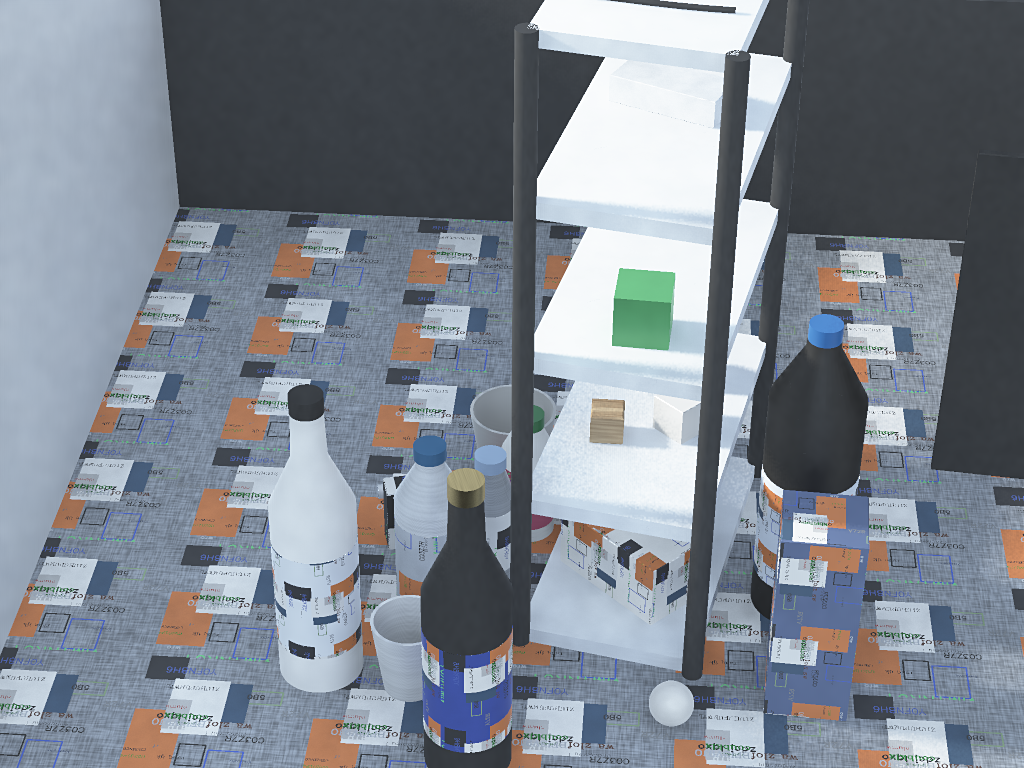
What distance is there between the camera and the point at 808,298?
244.7 centimetres

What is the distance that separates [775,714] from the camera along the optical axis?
1.887 meters

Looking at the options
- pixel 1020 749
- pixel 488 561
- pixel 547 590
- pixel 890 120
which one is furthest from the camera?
pixel 890 120

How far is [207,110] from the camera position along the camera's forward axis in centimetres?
252.8

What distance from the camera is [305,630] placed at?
1.864 metres

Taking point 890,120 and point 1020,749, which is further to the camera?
point 890,120

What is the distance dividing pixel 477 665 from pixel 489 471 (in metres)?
0.268

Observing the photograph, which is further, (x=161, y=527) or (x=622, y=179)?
(x=161, y=527)

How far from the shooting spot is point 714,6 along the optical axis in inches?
64.27

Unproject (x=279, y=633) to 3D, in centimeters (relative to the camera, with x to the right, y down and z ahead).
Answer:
(-20.7, 22.2, 189.3)

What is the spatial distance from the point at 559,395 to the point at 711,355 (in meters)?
0.578

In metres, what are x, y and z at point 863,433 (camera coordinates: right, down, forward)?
(0.312, 0.044, 1.884)

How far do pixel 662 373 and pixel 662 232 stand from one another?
14.1cm

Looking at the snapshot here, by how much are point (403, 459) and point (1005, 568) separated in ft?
2.011

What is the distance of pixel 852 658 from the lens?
1.837m

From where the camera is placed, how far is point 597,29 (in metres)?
1.609

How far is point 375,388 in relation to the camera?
7.526ft

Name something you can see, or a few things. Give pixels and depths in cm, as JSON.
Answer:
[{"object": "ball", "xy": [671, 703], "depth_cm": 184.9}, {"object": "bottle", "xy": [467, 640], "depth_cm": 171.7}]
